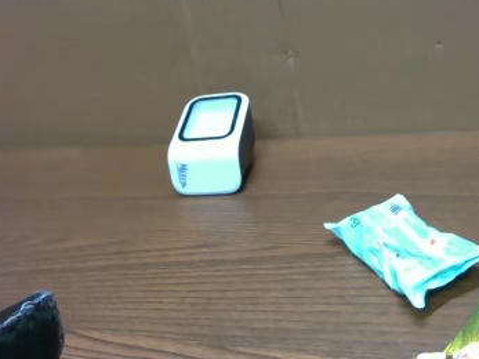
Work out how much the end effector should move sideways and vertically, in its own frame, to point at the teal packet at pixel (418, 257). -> Right by 4.4 in, down by 5.8 in
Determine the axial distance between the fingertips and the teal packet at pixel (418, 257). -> Approximately 8.4 in
